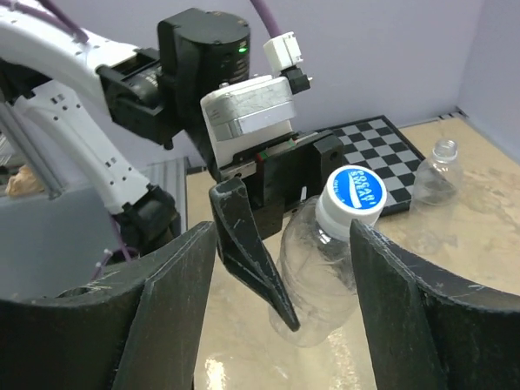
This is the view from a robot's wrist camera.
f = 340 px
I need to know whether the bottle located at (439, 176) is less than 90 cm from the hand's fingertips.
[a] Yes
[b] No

a

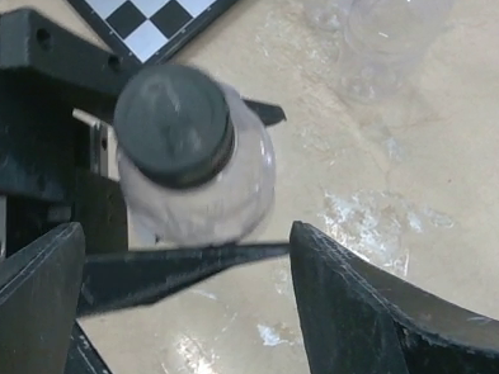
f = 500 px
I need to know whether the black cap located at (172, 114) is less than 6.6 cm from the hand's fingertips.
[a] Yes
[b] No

a

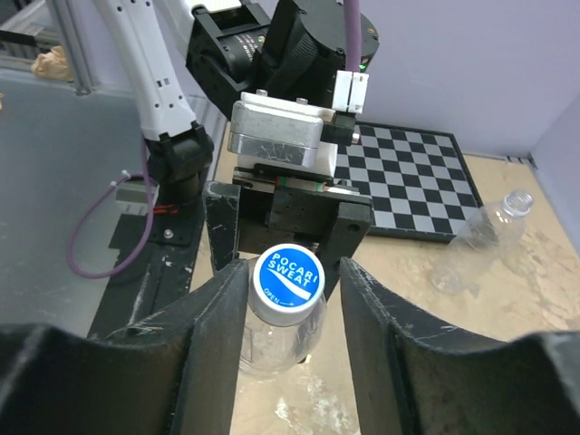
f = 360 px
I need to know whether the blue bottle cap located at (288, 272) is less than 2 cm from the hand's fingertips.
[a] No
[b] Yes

b

